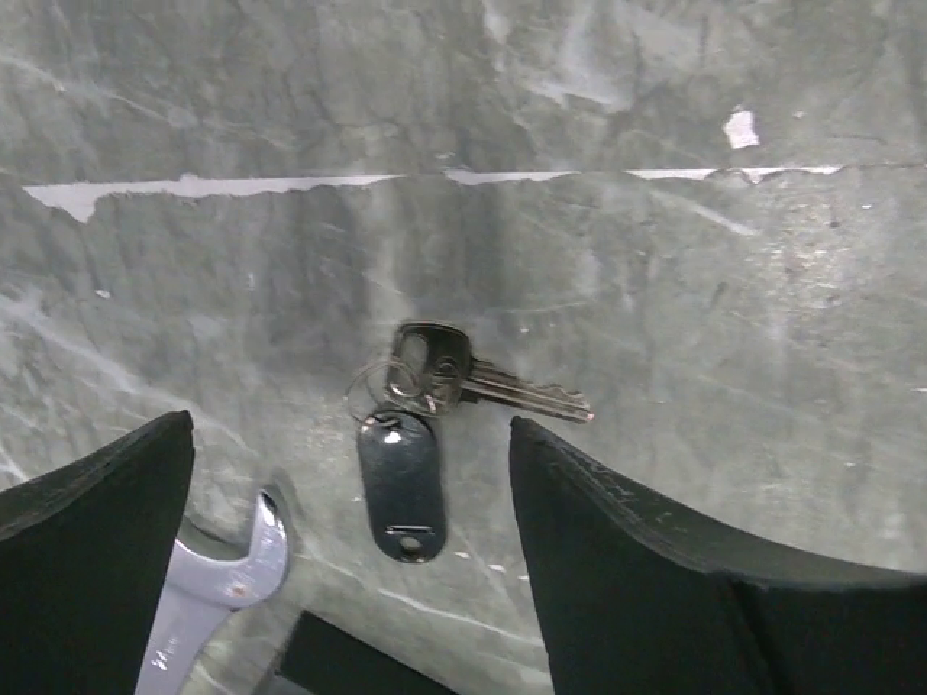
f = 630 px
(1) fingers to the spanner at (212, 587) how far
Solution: 8.1 cm
